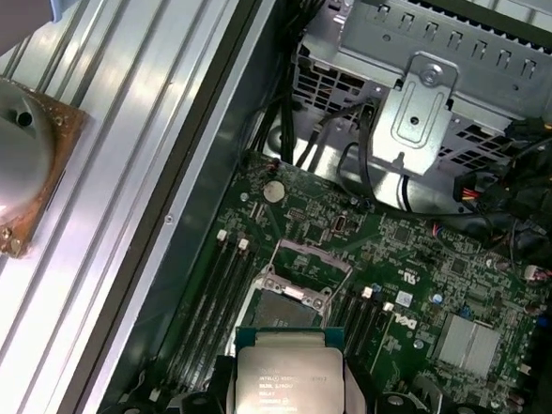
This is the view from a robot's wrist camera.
[request] depth from camera for point (78, 139)
Answer in millimeters.
[reply] 370
[request] depth from camera for point (364, 309)
Answer in millimeters.
[reply] 324
[request] depth from camera for point (73, 337)
Answer in millimeters.
[reply] 350
